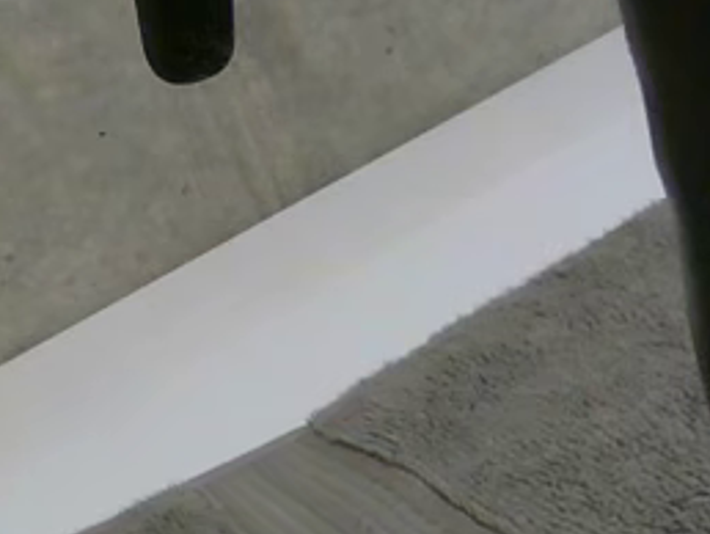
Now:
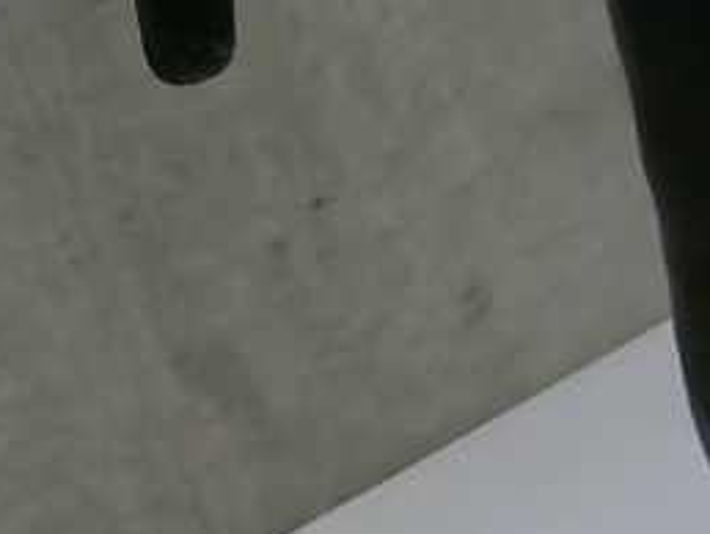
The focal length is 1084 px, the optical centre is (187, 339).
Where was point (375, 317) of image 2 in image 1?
out of view
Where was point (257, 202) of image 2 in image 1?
out of view
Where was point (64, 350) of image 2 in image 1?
[107, 5]
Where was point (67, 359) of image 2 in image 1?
[110, 13]
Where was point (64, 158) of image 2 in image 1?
out of view
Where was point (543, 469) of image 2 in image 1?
[570, 111]
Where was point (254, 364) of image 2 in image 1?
[290, 21]
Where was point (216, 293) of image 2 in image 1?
out of view
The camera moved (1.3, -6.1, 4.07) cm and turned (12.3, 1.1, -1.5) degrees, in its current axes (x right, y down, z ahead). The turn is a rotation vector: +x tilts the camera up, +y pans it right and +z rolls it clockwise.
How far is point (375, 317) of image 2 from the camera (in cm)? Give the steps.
Match in image 1: out of view, so can't triangulate
Estimated depth: about 65.4 cm
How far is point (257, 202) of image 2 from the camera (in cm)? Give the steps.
Match in image 1: out of view, so can't triangulate
Estimated depth: about 62.7 cm
